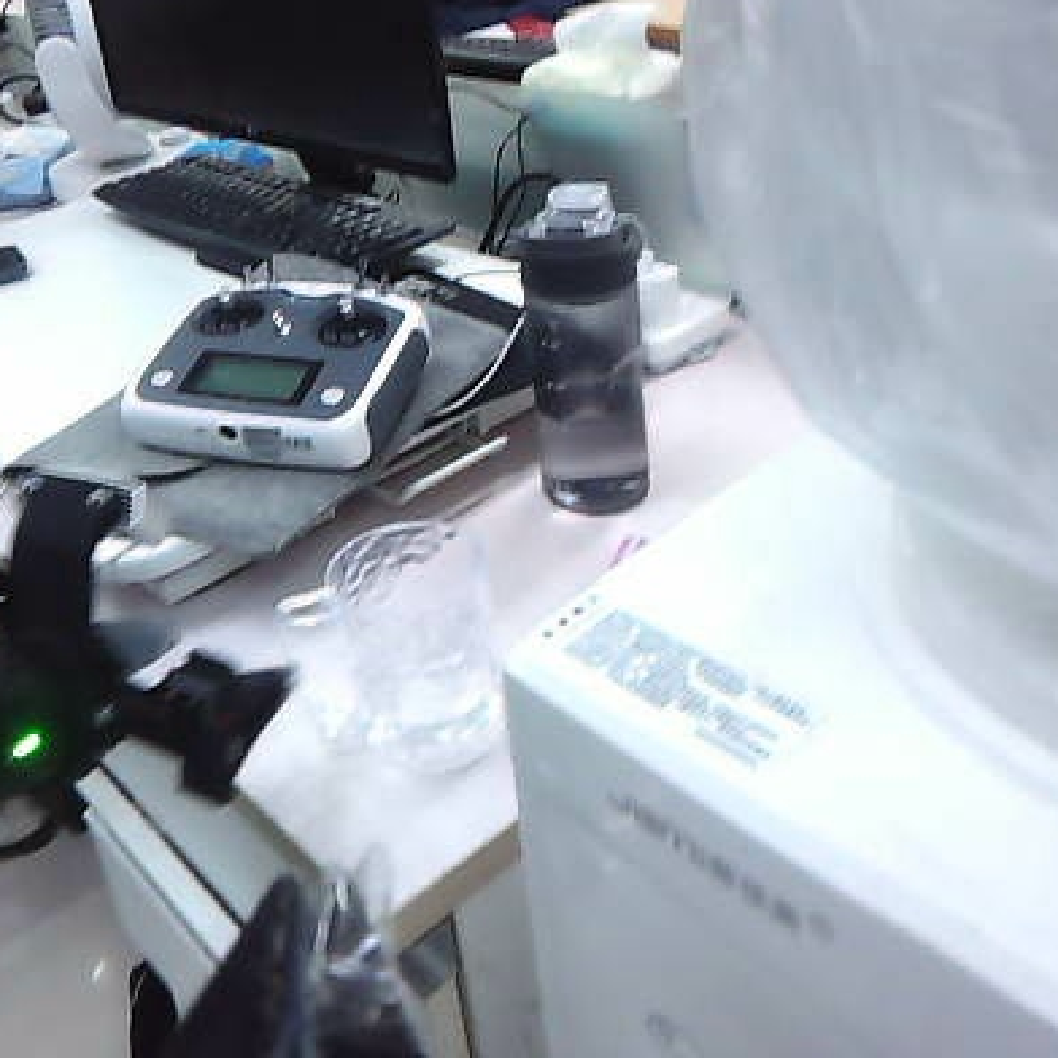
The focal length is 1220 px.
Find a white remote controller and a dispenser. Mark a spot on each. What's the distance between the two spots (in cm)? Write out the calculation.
White remote controller: at (273, 379), depth ≈ 75.6 cm
Dispenser: at (754, 846), depth ≈ 28.7 cm
Gap in the image plane ≈ 20.5 cm
Depth gap = 75.6 − 28.7 = 46.9 cm
Total distance = √(gap in the image plane² + depth gap²) = √(20.5² + 46.9²) = 51.2 cm
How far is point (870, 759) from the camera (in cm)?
29.6
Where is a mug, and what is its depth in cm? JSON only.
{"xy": [408, 638], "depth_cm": 67.9}
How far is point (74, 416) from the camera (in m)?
0.884
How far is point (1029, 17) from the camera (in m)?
0.199
